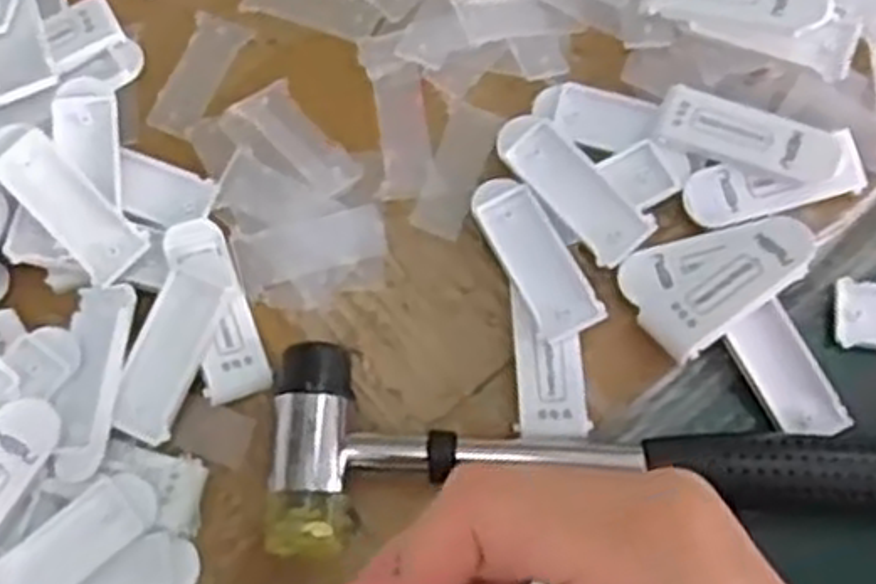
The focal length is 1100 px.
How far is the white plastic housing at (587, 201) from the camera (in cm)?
35.2
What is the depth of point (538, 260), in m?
0.341
